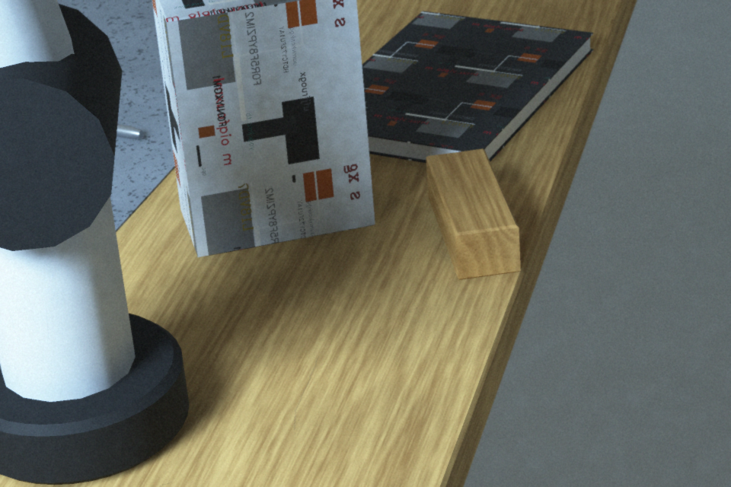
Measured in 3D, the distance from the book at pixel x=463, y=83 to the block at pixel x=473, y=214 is 0.7 ft.
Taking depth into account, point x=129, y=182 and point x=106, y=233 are 1.0 ft apart.
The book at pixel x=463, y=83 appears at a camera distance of 4.2 ft.
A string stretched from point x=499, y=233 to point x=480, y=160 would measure 0.3 ft.
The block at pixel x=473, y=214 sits 3.6 ft from the camera.
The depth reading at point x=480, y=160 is 3.8 ft.
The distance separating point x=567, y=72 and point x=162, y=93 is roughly 0.9 ft.
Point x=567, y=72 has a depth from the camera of 4.3 ft.
